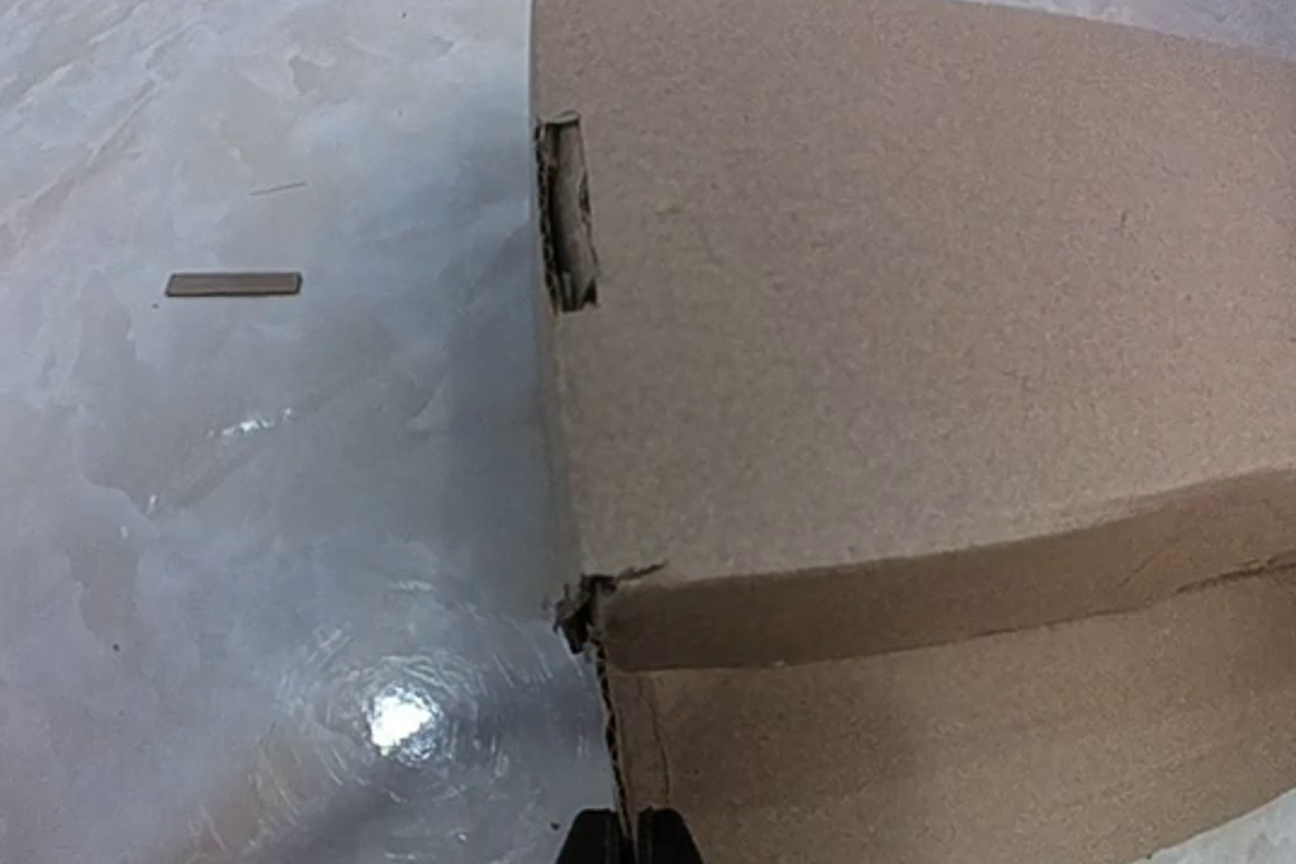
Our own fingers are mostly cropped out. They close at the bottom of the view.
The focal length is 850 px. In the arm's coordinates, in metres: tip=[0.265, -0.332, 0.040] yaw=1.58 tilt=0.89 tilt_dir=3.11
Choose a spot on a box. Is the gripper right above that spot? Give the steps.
Box: pixel (964, 368)
Going straight down, the gripper lands at: (617, 829)
Gap right in the image ≈ 0.039 m
Gap up in the image ≈ 0.050 m
Image right, in the arm's axes = (cos(yaw), sin(yaw)) = (cos(1.58), sin(1.58)) = (-0.009, 1.000)
Image up, in the arm's axes = (-sin(yaw), cos(yaw)) = (-1.000, -0.009)
Move = gap right × image right + gap up × image up = 0.039 × (-0.009, 1.000) + 0.050 × (-1.000, -0.009) = (-0.050, 0.039) m
Goal = tip + move = (0.265, -0.332) + (-0.050, 0.039) = (0.215, -0.293) m
Distance to move = √((-0.050)² + 0.039²) = 0.063 m
Lined up (within 0.02 m)? 0.063 ≥ 0.02, so no
